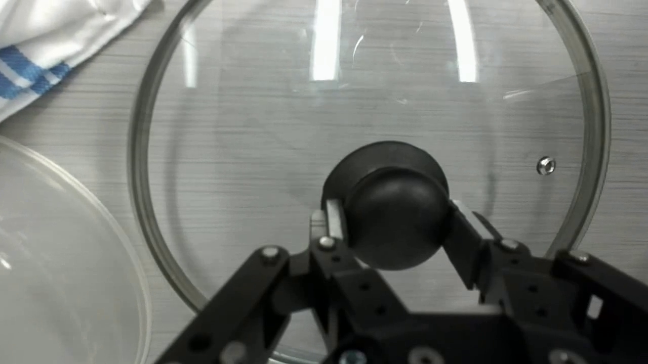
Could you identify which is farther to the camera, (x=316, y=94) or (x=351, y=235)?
(x=316, y=94)

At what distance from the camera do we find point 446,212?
0.507 feet

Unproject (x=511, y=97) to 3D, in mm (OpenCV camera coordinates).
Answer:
(112, -52, 225)

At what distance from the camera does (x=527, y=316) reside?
0.087 metres

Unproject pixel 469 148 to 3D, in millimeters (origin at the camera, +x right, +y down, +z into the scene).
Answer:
(90, -22, 232)

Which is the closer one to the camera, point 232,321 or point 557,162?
point 232,321

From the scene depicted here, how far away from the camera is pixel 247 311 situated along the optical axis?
9.3 centimetres

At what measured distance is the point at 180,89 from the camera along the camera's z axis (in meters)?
0.213

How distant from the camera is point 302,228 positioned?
0.797ft

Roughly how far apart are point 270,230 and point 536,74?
0.189m

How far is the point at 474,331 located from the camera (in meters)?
0.091

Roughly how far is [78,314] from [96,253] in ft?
0.160

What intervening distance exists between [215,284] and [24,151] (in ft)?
0.450

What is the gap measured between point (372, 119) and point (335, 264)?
12.9 cm

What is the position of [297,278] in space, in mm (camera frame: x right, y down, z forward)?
(-9, 30, 115)

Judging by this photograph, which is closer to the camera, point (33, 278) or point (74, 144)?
point (74, 144)

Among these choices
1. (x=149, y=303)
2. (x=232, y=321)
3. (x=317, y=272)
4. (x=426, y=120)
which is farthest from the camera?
(x=149, y=303)

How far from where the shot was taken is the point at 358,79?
21.7cm

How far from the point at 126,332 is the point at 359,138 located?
0.204 m

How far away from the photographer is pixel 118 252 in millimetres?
237

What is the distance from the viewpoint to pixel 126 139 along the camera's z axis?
0.718 feet

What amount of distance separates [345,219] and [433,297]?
0.149 metres

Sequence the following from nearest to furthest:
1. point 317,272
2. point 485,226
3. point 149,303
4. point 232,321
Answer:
point 232,321 < point 317,272 < point 485,226 < point 149,303
